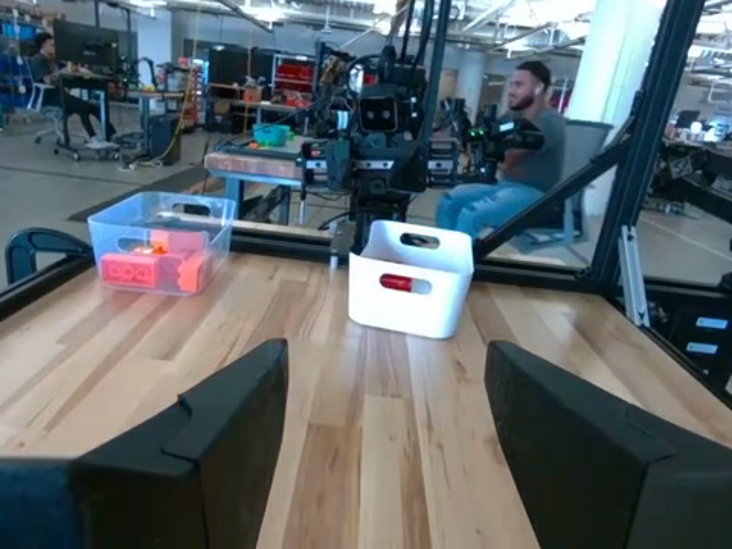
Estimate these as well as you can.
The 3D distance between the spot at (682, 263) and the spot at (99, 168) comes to 4.45m.
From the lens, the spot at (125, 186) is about 3.83m away.
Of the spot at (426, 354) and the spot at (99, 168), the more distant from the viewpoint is the spot at (99, 168).
